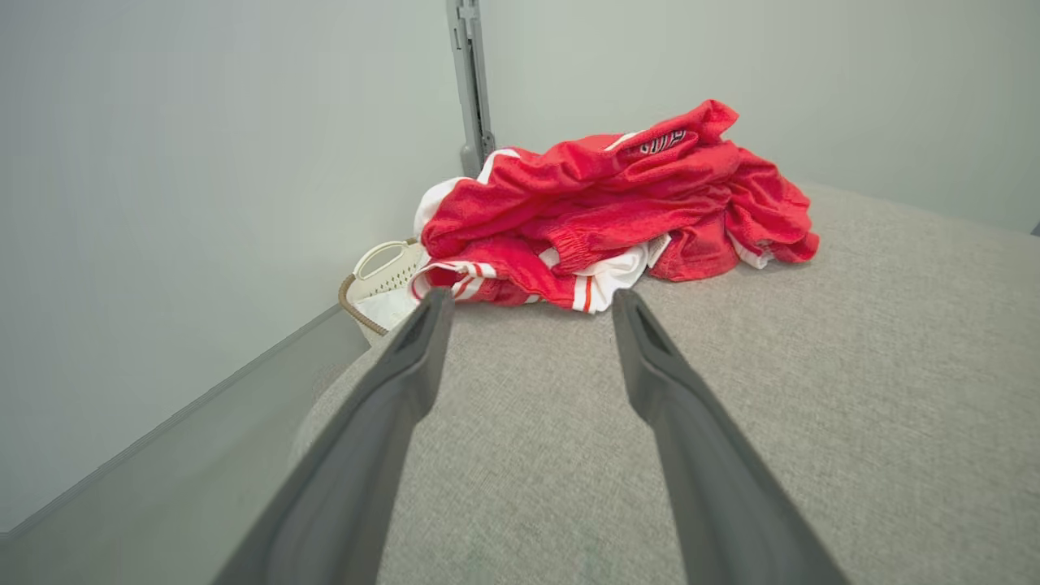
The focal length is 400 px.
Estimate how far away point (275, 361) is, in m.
0.66
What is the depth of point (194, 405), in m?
0.56
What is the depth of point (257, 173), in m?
0.54
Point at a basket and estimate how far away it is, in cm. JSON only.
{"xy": [381, 272], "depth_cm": 74.9}
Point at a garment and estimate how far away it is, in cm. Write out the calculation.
Location: (617, 202)
Edges: (430, 259), (780, 175)
Size in pixels = √((780 − 430)² + (259 − 175)²) = 360 px
Real size ≈ 26.3 cm
Distance from the camera = focal length × real size ÷ size in pixels = 400 × 26.3 ÷ 360 = 29.2 cm
